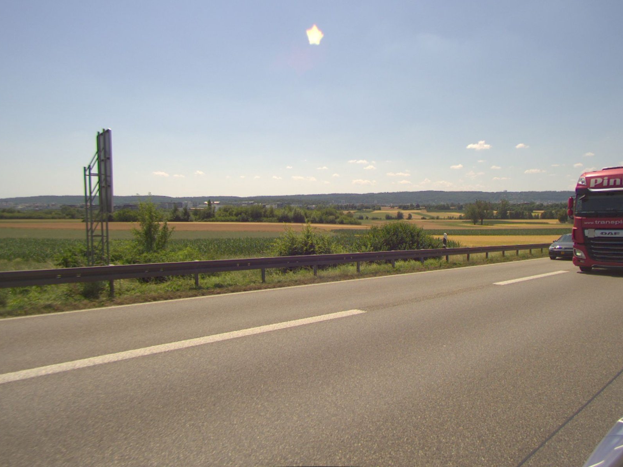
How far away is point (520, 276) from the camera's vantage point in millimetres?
12669

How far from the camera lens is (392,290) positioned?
9487mm

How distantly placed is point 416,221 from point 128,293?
16.4m

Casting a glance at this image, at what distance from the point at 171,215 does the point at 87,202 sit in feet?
13.5

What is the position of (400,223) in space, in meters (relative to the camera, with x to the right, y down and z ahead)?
(4.91, -0.53, 21.26)

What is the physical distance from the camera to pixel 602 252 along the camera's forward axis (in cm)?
1379

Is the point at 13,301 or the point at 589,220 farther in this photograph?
the point at 589,220

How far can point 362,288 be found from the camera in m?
9.91

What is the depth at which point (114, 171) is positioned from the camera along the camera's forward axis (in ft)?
31.4

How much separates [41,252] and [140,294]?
36205 mm

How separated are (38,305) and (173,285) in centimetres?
267

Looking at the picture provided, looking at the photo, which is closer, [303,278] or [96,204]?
[96,204]

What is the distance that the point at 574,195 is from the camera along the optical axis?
14782 millimetres

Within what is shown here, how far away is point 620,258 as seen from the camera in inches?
526

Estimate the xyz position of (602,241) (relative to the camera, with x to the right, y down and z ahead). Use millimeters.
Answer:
(10655, 274, 13899)

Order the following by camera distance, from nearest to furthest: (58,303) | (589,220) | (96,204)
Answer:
(58,303) < (96,204) < (589,220)

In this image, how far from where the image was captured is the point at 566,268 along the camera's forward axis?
15359 millimetres

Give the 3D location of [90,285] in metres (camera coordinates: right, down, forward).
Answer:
(-4.84, 1.10, 8.59)

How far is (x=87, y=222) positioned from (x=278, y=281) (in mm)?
5102

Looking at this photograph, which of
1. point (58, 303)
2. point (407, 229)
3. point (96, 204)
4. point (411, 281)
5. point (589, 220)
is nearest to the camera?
point (58, 303)

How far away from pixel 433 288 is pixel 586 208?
30.5ft

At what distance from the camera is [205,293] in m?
9.23

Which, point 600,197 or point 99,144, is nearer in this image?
point 99,144
